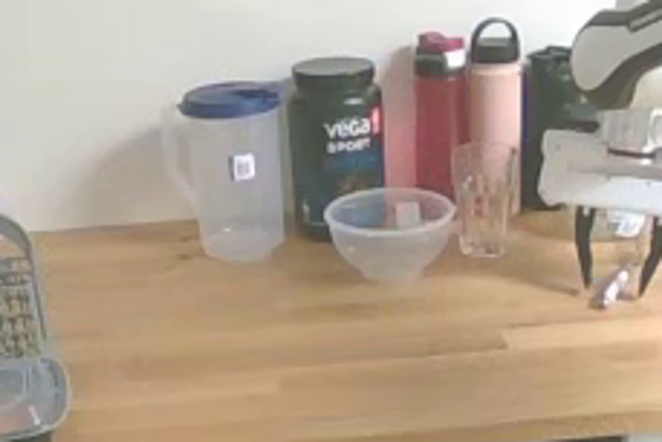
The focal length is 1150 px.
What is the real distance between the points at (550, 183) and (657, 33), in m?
0.29
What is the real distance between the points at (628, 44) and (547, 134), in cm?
23.9
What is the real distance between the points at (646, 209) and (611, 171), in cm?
5.7
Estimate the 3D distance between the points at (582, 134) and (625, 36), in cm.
22.2
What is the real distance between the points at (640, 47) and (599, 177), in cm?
24.2
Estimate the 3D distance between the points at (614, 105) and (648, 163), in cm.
15.9
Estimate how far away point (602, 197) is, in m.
1.30
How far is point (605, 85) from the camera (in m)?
1.12
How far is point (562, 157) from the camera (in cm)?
130.4
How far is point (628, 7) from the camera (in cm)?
122.0
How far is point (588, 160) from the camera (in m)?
1.30
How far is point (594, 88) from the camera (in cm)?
113.2
